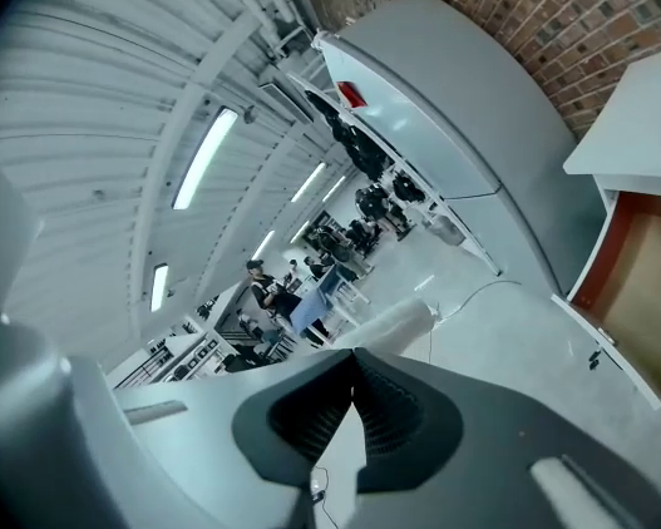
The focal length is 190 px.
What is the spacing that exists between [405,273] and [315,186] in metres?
3.266

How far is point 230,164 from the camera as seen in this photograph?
245.0cm

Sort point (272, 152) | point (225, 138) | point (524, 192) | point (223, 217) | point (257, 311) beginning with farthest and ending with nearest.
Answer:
point (257, 311) > point (223, 217) > point (272, 152) > point (225, 138) > point (524, 192)

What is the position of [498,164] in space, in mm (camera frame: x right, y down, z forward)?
(555, -338, 442)

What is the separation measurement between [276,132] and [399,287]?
2976 millimetres

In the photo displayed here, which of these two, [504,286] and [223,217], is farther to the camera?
[223,217]

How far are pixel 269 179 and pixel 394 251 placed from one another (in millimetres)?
2820

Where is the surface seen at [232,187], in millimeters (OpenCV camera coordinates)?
(-1646, -1253, 2897)

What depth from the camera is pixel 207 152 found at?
5.063 ft

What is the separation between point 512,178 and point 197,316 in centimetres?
572.2

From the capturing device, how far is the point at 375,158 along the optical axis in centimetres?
119.7

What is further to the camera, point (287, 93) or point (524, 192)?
point (287, 93)

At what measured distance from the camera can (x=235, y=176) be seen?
273.2 cm

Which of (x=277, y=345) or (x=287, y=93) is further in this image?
(x=277, y=345)

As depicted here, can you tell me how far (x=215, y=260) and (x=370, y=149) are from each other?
4114 mm

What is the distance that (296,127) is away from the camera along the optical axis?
2.750m

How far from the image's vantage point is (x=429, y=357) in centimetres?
106.7

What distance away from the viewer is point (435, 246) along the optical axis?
2.191 metres

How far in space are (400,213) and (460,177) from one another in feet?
12.083

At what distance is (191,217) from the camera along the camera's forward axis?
8.476ft

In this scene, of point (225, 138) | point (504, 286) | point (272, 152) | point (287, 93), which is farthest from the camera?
point (272, 152)

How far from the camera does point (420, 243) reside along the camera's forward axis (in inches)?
107.50

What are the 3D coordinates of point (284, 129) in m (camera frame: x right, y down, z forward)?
(-0.810, -2.172, 2.691)
